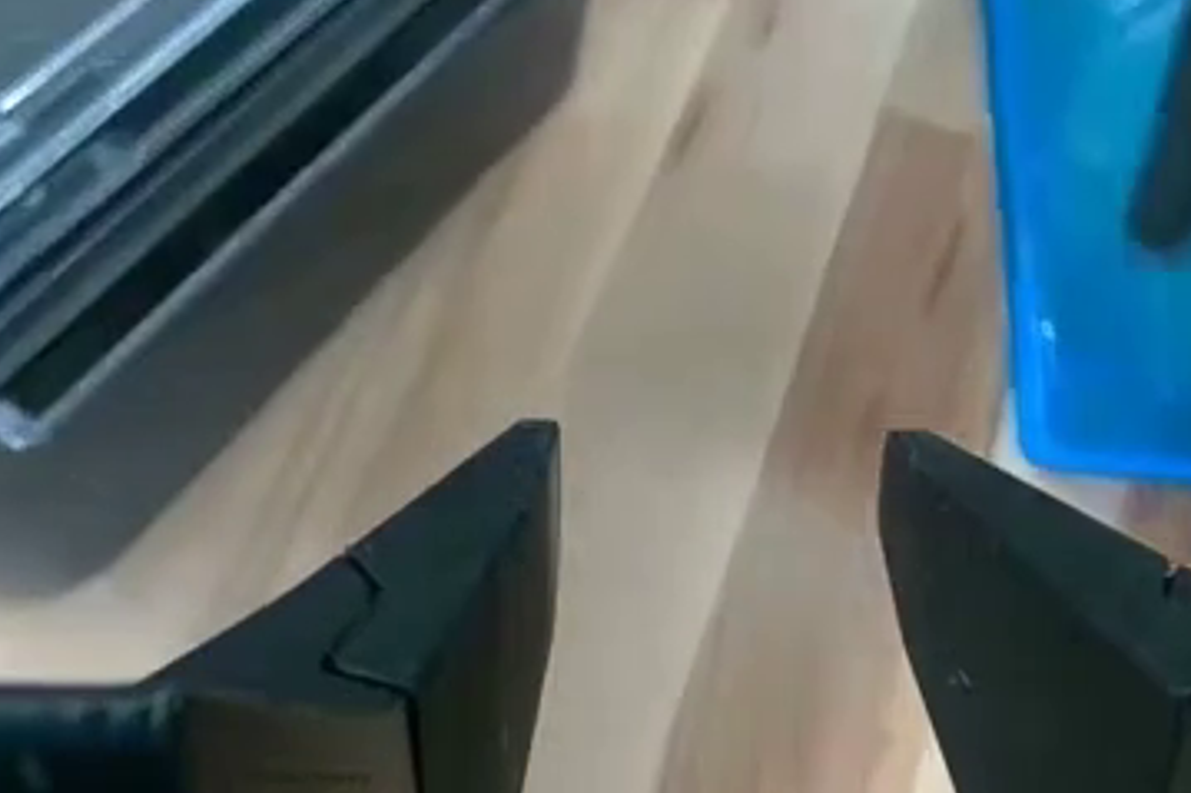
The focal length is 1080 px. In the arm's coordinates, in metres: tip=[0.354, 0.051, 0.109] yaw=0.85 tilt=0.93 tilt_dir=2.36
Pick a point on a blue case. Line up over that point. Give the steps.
Blue case: at (1179, 363)
Going straight down, the gripper lands at: (667, 702)
Offset right in the image ≈ 0.110 m
Offset up in the image ≈ 0.069 m
Image right, in the arm's axes = (cos(yaw), sin(yaw)) = (cos(0.85), sin(0.85)) = (0.660, 0.751)
Image up, in the arm's axes = (-sin(yaw), cos(yaw)) = (-0.751, 0.660)
Move = offset right × image right + offset up × image up = 0.110 × (0.660, 0.751) + 0.069 × (-0.751, 0.660) = (0.021, 0.128) m
New position = tip + move = (0.354, 0.051) + (0.021, 0.128) = (0.375, 0.179) m
Length of the move = √(0.021² + 0.128²) = 0.130 m
Already lined up (within 0.02 m)? 0.130 ≥ 0.02, so no
